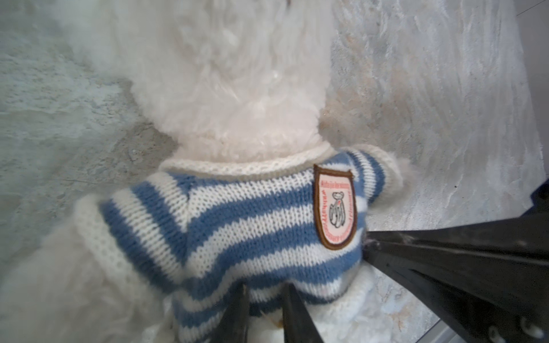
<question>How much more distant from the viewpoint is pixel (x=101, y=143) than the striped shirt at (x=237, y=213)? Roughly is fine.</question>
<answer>5 centimeters</answer>
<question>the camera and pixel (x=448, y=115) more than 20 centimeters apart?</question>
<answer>Yep</answer>
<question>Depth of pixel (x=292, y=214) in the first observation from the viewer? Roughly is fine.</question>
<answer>8 centimeters</answer>
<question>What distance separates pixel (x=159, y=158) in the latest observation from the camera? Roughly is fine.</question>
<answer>14 centimeters</answer>
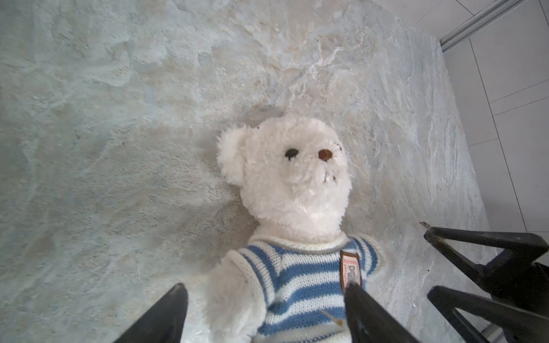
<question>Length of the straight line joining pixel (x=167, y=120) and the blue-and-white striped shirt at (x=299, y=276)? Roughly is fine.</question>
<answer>19 centimeters</answer>
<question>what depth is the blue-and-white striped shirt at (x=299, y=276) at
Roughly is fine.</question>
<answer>15 centimeters</answer>
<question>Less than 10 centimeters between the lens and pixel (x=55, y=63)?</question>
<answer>Nope</answer>
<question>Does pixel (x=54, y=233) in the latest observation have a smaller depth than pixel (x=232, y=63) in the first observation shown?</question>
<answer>Nope</answer>
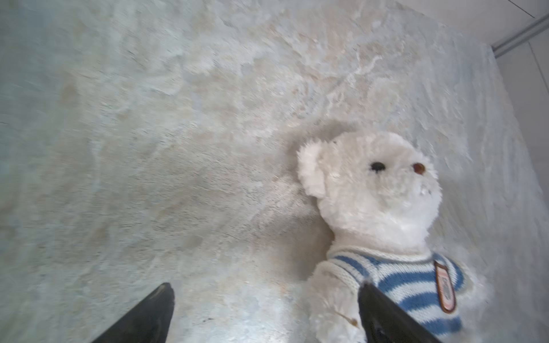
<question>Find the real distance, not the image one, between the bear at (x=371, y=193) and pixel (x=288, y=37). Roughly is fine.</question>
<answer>25 centimeters</answer>
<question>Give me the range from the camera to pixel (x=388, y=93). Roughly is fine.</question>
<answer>34 centimeters</answer>
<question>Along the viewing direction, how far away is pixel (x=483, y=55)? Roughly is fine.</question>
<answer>50 centimeters</answer>
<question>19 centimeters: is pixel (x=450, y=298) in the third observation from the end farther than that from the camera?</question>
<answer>Nope</answer>
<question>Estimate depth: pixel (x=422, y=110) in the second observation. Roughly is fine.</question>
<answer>46 centimeters</answer>
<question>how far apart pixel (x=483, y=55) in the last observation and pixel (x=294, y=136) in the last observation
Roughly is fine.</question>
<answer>64 centimeters</answer>
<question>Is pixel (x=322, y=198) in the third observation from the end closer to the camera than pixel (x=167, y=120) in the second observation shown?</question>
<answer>Yep</answer>
